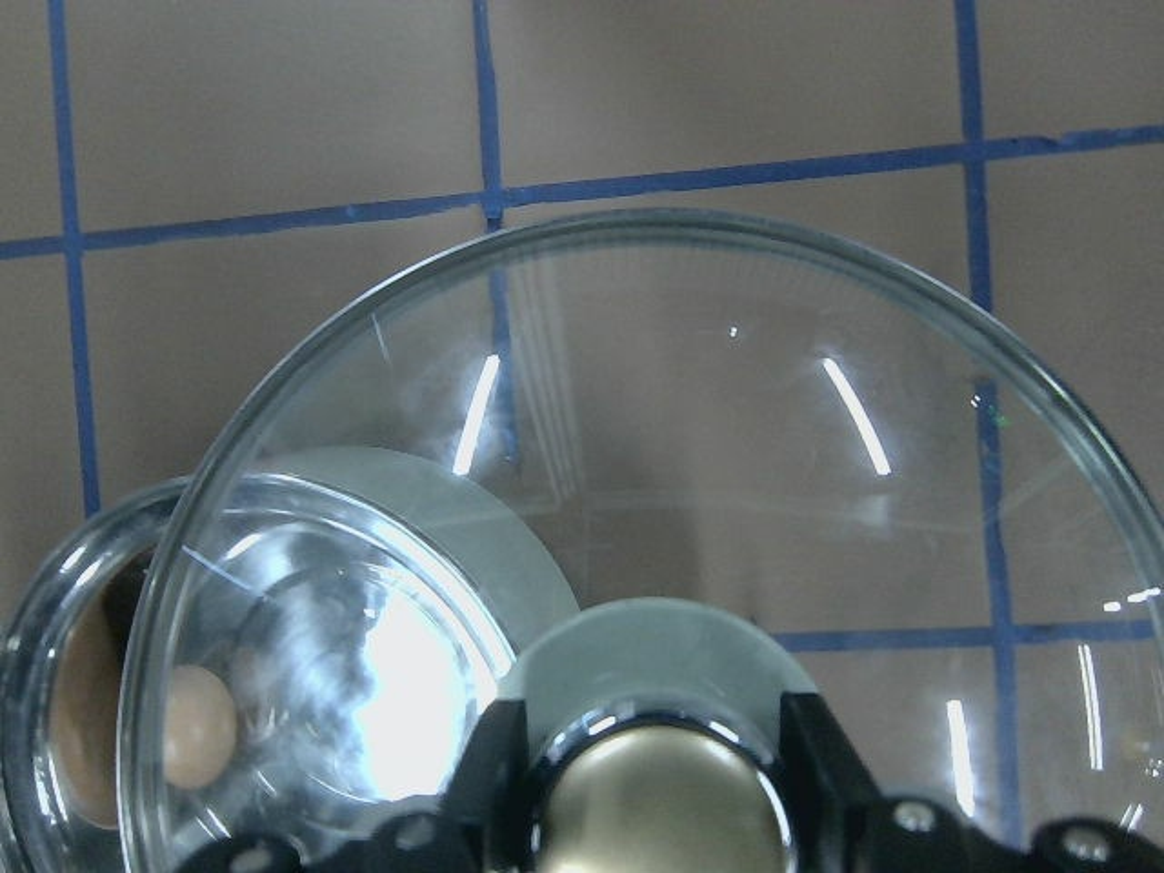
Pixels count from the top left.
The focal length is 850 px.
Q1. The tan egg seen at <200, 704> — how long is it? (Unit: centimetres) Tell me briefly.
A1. Probably 3.0 centimeters.

